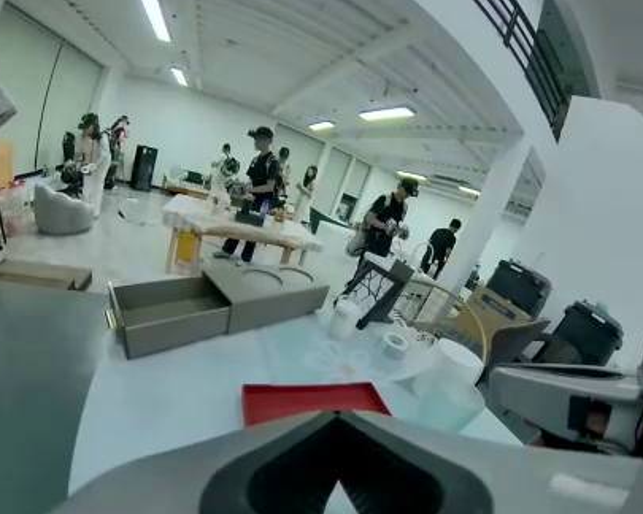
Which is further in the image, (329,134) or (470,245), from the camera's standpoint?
(329,134)

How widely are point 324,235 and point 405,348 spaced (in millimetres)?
4108

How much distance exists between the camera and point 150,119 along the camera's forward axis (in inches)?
160.76

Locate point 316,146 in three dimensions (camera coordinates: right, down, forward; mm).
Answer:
(-123, -2576, 5449)

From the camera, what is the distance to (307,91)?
349.3cm

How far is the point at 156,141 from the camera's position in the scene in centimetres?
429.6

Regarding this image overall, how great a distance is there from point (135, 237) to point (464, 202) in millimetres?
5435

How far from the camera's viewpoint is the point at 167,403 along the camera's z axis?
0.209 meters

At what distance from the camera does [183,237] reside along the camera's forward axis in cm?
231.9

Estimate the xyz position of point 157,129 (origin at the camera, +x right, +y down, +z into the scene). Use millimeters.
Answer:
(-3316, -2700, 4229)

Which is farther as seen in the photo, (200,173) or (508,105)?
(200,173)

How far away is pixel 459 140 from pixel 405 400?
3.722 m

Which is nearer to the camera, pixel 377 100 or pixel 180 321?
pixel 180 321

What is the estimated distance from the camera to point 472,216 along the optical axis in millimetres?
2273

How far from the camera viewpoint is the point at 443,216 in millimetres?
4538

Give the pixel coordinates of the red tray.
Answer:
(315, 402)

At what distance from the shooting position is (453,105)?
2521mm

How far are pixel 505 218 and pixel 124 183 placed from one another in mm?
7538
